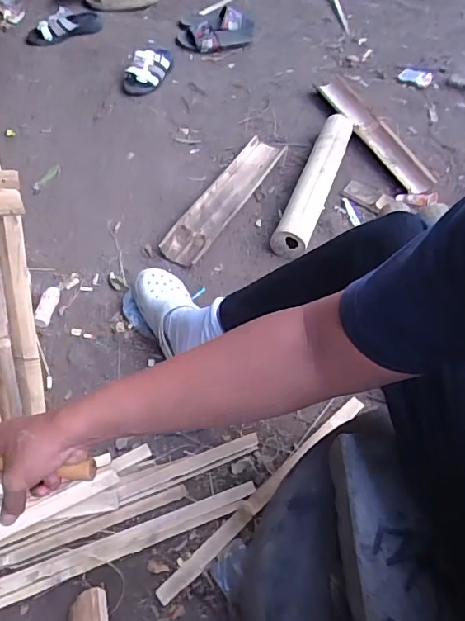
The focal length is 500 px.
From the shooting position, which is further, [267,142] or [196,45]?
[196,45]

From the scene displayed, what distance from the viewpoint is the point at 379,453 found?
639 mm

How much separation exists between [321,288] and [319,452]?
243 mm

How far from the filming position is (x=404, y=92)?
62.62 inches

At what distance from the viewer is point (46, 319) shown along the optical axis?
1041 mm

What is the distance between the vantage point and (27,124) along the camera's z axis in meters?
1.368

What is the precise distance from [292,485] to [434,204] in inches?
34.22

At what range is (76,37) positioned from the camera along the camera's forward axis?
158.2 cm

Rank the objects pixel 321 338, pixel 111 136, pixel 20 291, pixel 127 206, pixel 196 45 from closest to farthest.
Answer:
pixel 321 338 < pixel 20 291 < pixel 127 206 < pixel 111 136 < pixel 196 45

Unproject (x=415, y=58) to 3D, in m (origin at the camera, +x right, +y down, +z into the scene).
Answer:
(0.630, -0.865, 1.704)

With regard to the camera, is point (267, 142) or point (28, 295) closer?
point (28, 295)

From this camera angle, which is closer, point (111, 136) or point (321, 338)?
point (321, 338)

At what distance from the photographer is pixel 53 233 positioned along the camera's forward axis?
47.41 inches

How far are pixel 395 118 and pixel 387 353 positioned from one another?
1.328 metres

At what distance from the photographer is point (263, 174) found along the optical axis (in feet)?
4.378

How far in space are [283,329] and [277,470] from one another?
52.0 cm

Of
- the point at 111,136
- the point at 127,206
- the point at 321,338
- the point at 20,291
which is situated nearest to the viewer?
the point at 321,338

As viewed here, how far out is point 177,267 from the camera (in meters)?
1.154

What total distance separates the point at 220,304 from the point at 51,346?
0.384m

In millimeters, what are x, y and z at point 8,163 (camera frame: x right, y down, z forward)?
(-592, -390, 1314)

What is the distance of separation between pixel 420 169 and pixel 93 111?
93.6cm

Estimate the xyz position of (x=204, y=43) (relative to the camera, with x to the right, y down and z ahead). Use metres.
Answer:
(-0.091, -0.878, 1.634)

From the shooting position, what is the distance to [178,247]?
117.4 cm
